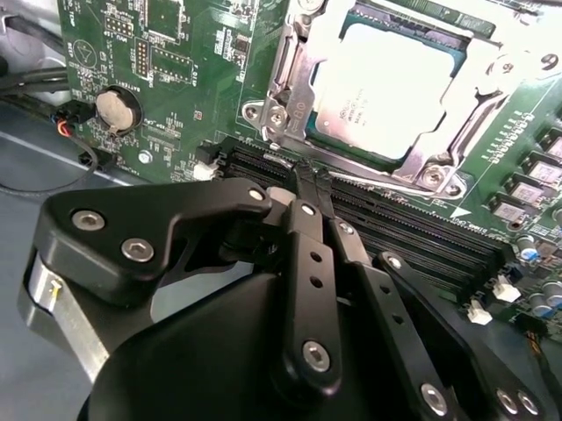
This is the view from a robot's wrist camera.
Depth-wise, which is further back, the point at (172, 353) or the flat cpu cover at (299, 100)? flat cpu cover at (299, 100)
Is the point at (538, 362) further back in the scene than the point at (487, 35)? Yes
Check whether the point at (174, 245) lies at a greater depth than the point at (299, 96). No
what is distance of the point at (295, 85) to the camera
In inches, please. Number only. 5.3
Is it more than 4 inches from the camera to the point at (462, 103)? Yes
